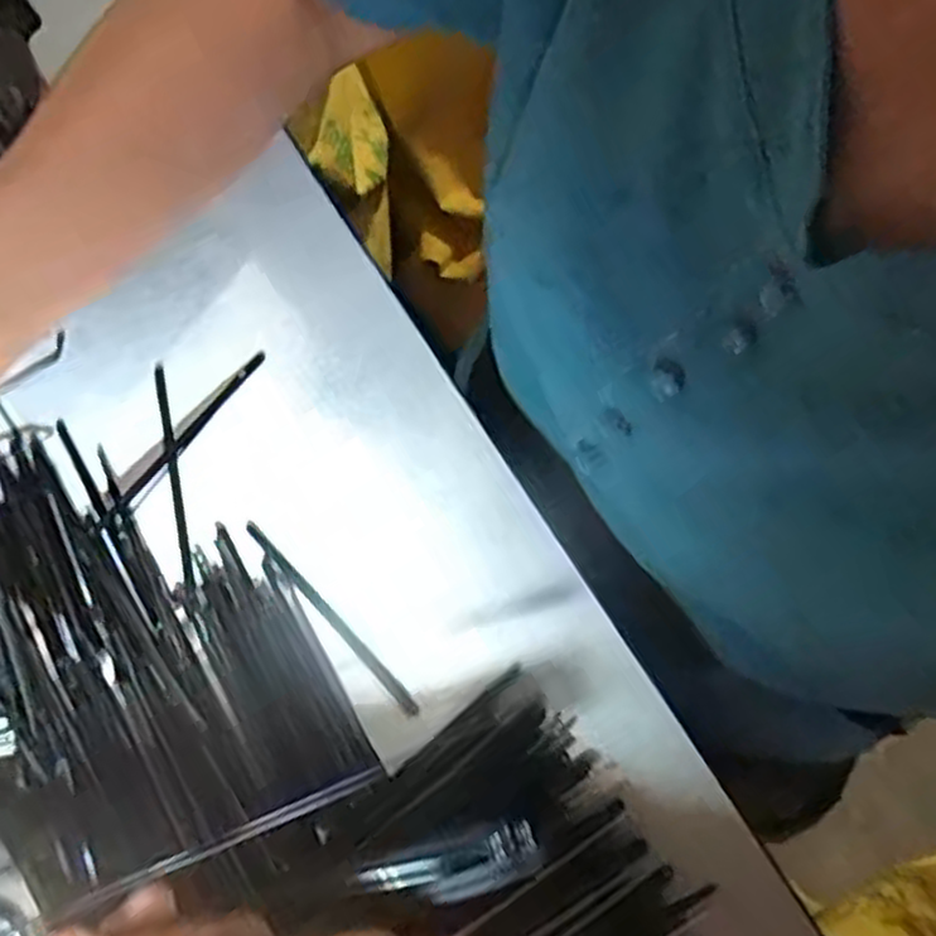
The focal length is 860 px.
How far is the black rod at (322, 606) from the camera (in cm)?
33.5
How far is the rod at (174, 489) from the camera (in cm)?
34.8
